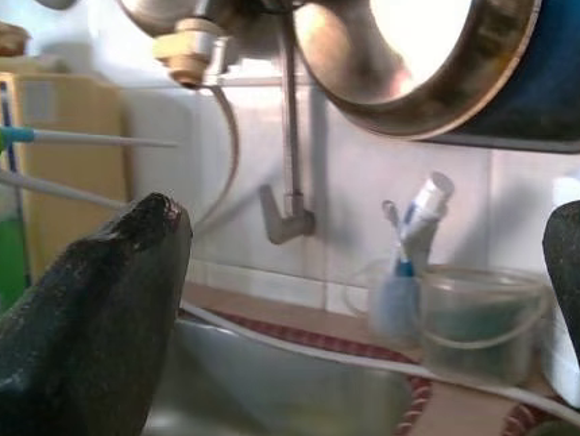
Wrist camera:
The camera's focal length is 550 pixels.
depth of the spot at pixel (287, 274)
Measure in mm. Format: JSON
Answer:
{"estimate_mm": 694}
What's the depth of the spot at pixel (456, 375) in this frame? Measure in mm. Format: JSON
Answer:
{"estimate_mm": 474}
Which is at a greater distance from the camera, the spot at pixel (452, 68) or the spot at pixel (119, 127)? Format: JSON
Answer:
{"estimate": "spot at pixel (119, 127)"}
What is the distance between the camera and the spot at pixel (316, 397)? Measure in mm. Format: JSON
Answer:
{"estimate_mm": 589}
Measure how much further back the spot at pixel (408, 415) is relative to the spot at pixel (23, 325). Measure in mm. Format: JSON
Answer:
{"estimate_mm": 387}
